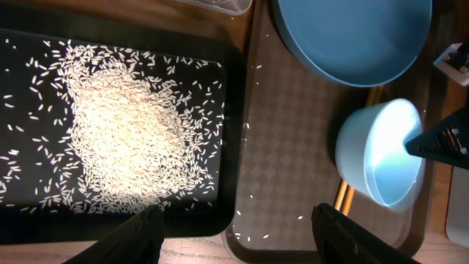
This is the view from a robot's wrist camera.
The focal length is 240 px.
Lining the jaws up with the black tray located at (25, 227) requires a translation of 0.181 metres to the left and 0.091 metres down.
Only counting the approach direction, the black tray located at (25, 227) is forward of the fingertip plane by 0.075 metres.
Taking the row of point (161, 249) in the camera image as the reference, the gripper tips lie above it.
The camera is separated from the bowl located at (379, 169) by 0.301 metres.
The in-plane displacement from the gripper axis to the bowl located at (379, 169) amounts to 0.184 metres to the right and 0.103 metres down.
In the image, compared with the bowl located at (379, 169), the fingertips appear lower.
